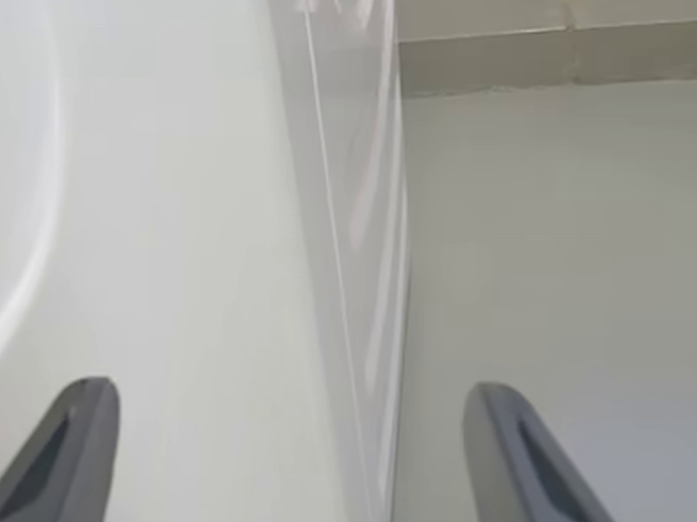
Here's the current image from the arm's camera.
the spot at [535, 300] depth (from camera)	711 mm.
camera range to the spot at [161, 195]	274 mm.
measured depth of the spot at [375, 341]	459 mm.
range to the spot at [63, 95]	258 mm.
